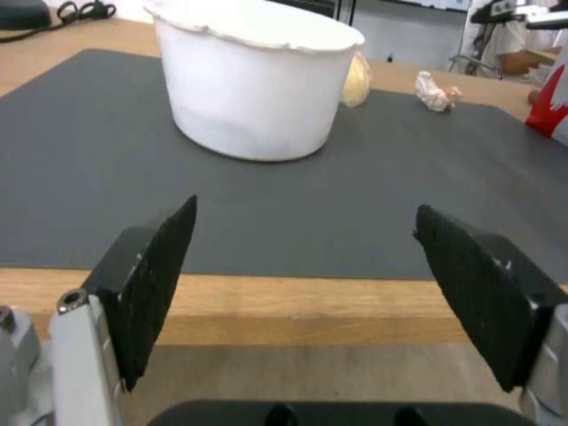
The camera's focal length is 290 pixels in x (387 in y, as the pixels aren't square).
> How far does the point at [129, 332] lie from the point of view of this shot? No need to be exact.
3 inches
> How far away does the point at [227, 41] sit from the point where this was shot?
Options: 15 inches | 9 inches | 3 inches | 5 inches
9 inches
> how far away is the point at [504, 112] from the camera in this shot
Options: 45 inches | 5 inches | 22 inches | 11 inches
22 inches
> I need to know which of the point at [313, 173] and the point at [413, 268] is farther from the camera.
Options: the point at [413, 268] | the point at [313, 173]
the point at [313, 173]
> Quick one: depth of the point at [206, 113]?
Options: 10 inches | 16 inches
10 inches
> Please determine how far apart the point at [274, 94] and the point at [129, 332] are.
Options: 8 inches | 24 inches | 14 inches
8 inches
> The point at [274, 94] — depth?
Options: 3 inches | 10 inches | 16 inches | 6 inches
10 inches
